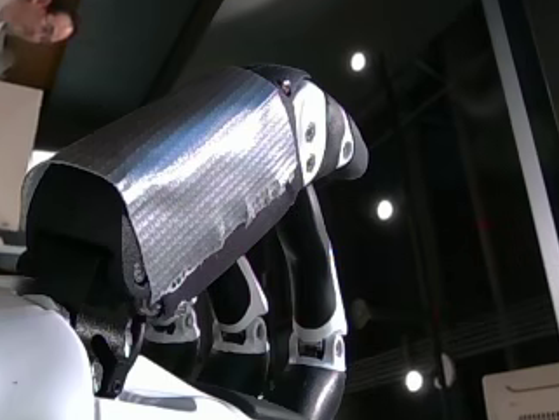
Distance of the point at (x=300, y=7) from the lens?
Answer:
421.3 cm.
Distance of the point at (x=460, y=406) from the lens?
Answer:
404.7 cm.
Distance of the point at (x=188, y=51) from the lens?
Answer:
470.4 cm.
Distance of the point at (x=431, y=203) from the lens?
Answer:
444.2 cm.
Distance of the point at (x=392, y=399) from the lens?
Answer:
459.1 cm.
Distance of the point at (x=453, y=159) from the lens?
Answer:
429.9 cm.
